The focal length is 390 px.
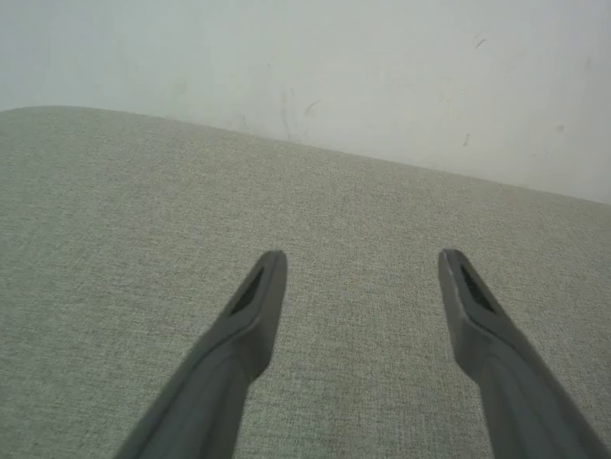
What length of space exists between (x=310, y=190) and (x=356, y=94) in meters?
0.245

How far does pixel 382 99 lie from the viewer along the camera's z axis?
0.520m

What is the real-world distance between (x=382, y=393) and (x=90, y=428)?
12.9 centimetres

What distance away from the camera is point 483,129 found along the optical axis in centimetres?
51.6

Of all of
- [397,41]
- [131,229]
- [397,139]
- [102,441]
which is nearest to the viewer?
[102,441]

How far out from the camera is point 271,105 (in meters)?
0.558

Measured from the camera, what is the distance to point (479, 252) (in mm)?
284

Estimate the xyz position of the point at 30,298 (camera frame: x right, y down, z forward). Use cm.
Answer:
(-14.6, 3.7, 23.4)

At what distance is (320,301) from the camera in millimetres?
237

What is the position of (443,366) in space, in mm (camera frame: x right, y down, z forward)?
(75, 75, 207)

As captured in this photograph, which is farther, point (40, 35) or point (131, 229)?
point (40, 35)

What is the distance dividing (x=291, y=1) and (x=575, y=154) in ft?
1.488

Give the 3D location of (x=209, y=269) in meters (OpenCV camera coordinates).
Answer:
(-0.058, 0.024, 0.254)

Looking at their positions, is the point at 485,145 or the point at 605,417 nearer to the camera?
the point at 605,417

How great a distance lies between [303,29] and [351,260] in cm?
35.2

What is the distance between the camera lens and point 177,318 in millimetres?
225

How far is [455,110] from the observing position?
50.7 centimetres

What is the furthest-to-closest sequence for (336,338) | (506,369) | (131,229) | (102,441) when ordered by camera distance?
(131,229) > (336,338) > (102,441) > (506,369)

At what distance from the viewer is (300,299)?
239 mm

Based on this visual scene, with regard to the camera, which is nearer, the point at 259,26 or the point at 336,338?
the point at 336,338

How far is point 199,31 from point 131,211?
326mm

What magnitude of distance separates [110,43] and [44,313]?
0.452 m

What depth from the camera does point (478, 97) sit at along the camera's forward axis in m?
0.490
